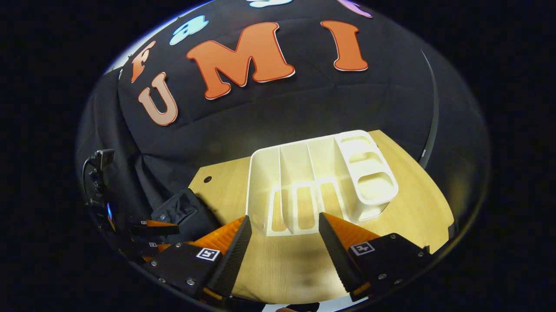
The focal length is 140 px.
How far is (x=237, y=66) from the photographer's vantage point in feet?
1.196

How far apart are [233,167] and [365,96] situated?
28.79 inches

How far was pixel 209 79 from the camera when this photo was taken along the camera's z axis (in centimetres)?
39.3

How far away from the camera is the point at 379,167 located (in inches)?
10.43

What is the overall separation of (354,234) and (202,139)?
2.390 feet

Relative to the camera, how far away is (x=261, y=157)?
403 mm

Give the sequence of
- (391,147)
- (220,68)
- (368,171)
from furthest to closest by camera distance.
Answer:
(391,147) → (220,68) → (368,171)

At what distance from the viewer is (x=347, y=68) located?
350 millimetres

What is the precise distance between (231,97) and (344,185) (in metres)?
0.516

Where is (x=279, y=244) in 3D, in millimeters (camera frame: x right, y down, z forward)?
(4, 271, 325)

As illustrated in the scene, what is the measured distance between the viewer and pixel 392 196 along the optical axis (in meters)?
0.200

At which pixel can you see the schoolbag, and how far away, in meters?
(186, 212), 0.425 meters

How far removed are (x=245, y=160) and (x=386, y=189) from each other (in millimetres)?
649

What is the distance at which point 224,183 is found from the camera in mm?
616

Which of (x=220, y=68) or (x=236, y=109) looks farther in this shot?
(x=236, y=109)

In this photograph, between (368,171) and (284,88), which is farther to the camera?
(284,88)

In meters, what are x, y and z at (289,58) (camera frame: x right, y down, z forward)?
(0.035, -0.384, 0.345)

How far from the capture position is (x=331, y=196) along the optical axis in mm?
405

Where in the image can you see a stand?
(97,165)

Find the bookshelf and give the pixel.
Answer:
[317, 182]
